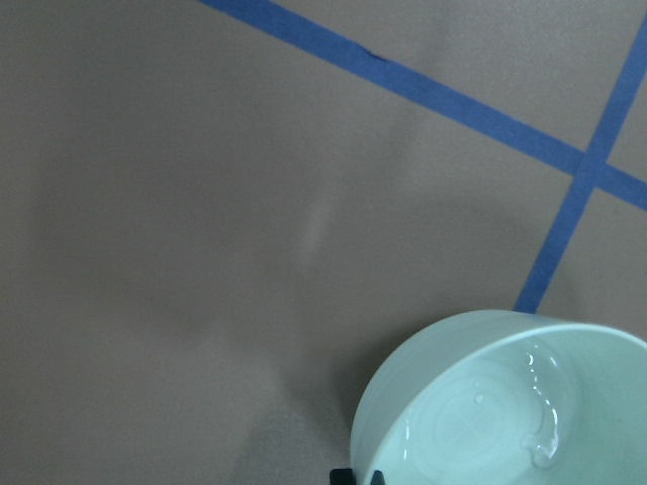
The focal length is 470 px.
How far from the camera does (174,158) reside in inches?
6.59

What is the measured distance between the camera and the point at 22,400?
0.567ft

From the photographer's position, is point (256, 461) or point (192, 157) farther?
point (256, 461)

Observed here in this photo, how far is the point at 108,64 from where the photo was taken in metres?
0.160

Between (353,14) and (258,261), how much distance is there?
95 millimetres

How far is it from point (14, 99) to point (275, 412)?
0.146 meters

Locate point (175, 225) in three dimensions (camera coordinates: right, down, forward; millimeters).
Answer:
(-54, -7, 171)

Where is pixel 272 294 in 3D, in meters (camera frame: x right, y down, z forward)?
(-0.019, 0.019, 0.179)

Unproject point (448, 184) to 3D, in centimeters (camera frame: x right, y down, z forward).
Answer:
(4.8, -2.3, 18.0)

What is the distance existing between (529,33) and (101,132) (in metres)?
0.159

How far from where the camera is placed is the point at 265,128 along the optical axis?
0.548ft

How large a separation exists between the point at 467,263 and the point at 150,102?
0.133 m

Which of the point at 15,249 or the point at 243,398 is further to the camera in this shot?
the point at 243,398

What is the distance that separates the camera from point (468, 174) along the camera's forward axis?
180 millimetres

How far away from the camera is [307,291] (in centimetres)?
18.1

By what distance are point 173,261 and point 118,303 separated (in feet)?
0.084

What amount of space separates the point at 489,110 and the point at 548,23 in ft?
0.126

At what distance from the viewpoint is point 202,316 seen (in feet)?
0.581

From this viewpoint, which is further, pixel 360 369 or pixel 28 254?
pixel 360 369

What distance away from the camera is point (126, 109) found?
0.163m

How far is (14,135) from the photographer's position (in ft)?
0.512
